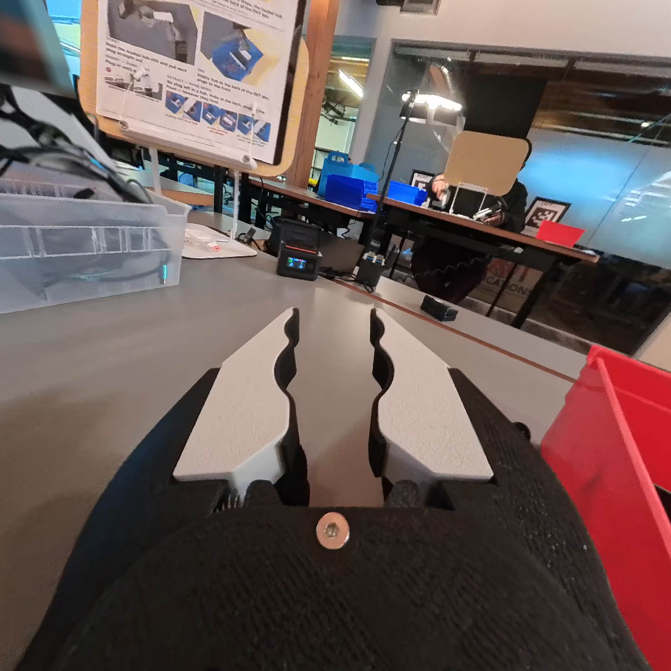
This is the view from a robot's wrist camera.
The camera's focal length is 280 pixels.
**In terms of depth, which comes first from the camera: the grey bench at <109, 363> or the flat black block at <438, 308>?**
The grey bench

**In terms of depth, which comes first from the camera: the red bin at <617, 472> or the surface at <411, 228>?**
The red bin at <617, 472>

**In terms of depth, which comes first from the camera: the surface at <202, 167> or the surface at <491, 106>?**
The surface at <491, 106>

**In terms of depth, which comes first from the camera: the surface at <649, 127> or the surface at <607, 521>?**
The surface at <607, 521>

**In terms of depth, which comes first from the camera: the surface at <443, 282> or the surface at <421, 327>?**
The surface at <421, 327>

